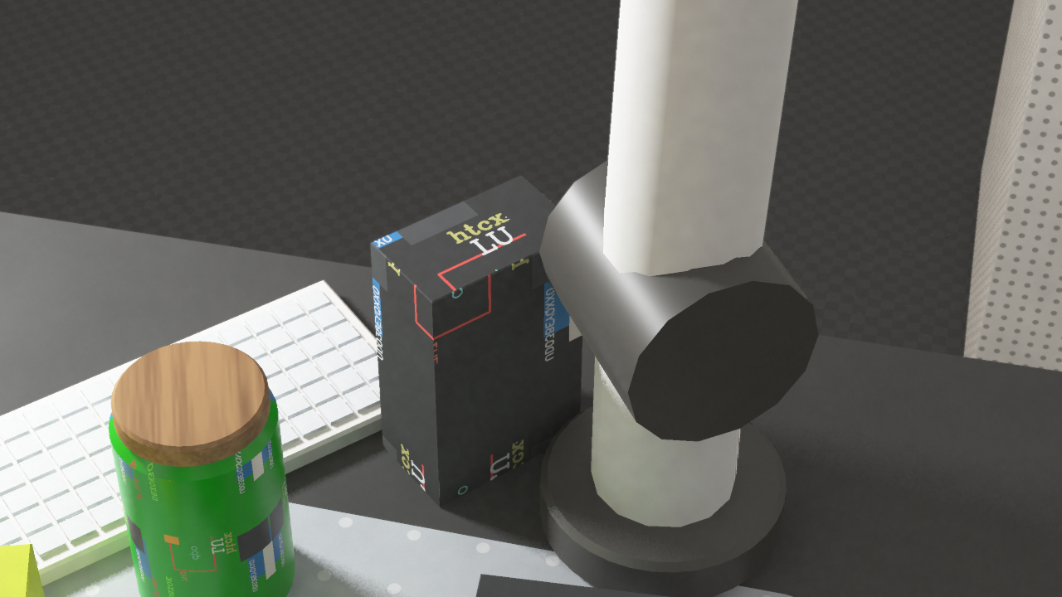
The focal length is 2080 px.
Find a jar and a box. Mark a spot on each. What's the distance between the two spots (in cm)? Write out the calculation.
Jar: at (202, 474), depth ~ 107.1 cm
Box: at (472, 342), depth ~ 116.3 cm
Gap in the image plane ~ 15.2 cm
Depth gap = 116.3 - 107.1 = 9.2 cm
Straight-line distance = sqrt(gap in the image plane**2 + depth gap**2) = sqrt(15.2**2 + 9.2**2) = 17.8 cm
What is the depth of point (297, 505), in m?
1.234
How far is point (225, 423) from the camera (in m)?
1.073
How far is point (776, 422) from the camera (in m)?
1.287
